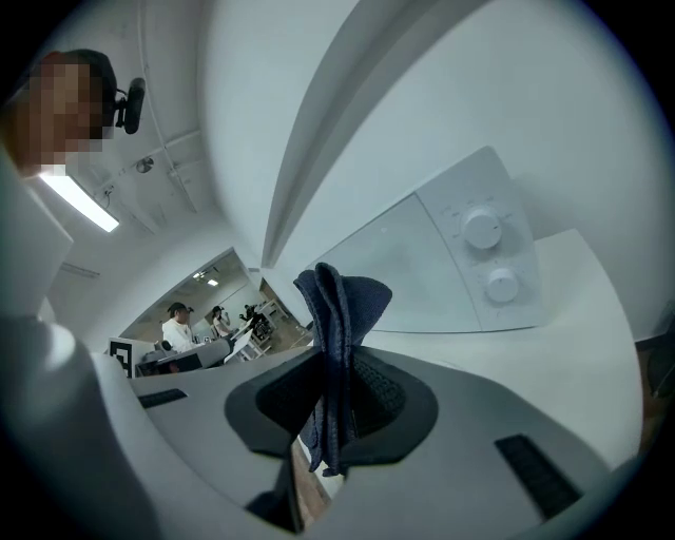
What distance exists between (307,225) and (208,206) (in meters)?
2.79

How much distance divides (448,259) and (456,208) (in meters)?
0.07

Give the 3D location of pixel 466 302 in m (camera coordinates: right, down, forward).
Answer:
(0.188, 0.051, 0.191)

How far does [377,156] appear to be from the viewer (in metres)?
0.53

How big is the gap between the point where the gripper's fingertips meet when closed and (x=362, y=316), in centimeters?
3.1

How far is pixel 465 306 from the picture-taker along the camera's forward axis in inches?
7.66

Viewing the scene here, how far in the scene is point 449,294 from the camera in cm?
20.4

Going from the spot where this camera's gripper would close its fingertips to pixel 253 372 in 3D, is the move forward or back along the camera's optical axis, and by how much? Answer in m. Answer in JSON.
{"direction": "back", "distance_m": 0.044}

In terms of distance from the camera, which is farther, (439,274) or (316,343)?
(439,274)

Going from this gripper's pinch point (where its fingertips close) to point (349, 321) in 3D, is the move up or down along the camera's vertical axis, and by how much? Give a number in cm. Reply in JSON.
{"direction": "up", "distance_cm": 1.9}

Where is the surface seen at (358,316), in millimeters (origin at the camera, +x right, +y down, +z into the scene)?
(15, 35, 108)

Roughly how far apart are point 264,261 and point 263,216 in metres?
1.26

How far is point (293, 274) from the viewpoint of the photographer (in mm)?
2110

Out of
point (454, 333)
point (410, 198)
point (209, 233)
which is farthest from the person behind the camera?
point (209, 233)

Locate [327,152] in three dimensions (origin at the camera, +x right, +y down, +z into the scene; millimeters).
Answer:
(-44, -542, 661)

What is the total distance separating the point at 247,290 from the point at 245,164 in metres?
5.77

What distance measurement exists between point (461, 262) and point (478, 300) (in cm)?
6.6

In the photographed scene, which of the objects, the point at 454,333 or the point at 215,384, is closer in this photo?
the point at 215,384

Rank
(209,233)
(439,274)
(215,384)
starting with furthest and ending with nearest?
(209,233)
(439,274)
(215,384)

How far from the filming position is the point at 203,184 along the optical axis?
6.482 feet

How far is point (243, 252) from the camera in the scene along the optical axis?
2688mm

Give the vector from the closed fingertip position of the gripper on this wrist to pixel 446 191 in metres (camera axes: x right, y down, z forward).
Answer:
(0.124, -0.133, 0.034)

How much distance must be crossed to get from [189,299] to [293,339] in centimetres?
474.1

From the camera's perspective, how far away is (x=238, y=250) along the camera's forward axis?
8.738 feet

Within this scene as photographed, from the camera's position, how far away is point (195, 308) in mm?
4588

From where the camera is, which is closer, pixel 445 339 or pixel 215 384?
pixel 215 384

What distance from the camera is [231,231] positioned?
265.4cm
